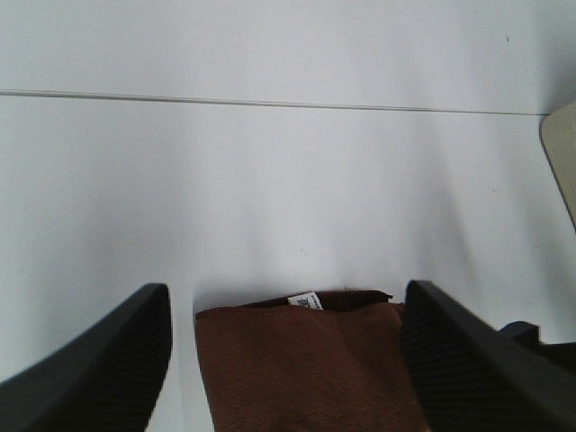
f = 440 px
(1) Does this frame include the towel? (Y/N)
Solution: Y.
